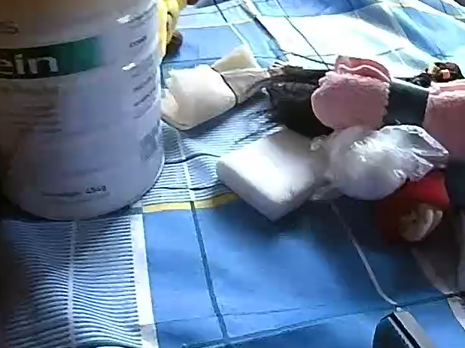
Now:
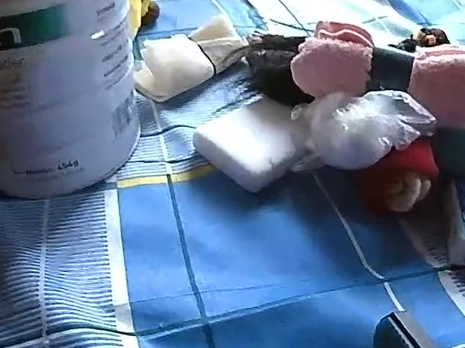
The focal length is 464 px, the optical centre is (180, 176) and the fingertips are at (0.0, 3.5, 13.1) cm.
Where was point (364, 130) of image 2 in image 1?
[381, 162]
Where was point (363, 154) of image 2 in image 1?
[379, 185]
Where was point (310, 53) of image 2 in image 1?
[330, 87]
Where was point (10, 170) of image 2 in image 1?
[38, 193]
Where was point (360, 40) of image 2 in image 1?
[377, 76]
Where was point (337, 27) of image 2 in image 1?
[356, 62]
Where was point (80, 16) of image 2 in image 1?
[114, 48]
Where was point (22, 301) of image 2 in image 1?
[50, 318]
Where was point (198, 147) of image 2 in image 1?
[221, 176]
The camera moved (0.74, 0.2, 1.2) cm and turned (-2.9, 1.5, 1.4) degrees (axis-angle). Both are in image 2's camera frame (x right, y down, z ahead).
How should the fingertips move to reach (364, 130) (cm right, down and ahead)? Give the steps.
Match in image 1: (381, 162)
Lens distortion: too large to triangulate
Depth by eye ~ 23.9 cm
Right of the camera ~ 10.1 cm
Down from the camera ~ -2.6 cm
From the fingertips = (right, down, depth) - fingertips = (10.1, -2.6, 23.9) - (0.0, 3.5, 13.1) = (10.1, -6.1, 10.8) cm
Between the fingers? no
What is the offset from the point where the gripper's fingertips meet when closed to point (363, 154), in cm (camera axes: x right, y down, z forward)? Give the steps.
Match in image 1: (379, 185)
Lens distortion: too large to triangulate
Depth by eye ~ 24.2 cm
Right of the camera ~ 10.1 cm
Down from the camera ~ -1.2 cm
From the fingertips = (right, down, depth) - fingertips = (10.1, -1.2, 24.2) - (0.0, 3.5, 13.1) = (10.1, -4.7, 11.1) cm
Between the fingers? no
